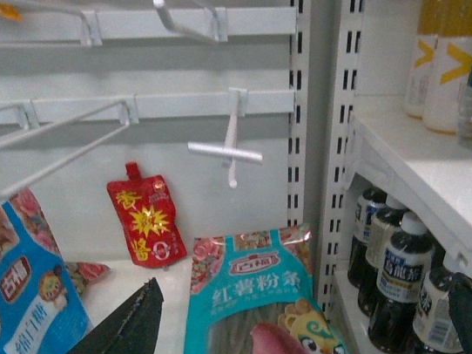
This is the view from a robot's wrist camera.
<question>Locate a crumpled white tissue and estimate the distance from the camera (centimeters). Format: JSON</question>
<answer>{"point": null, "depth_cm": null}</answer>
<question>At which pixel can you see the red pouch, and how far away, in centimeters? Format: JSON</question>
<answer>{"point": [146, 222], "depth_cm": 56.3}</answer>
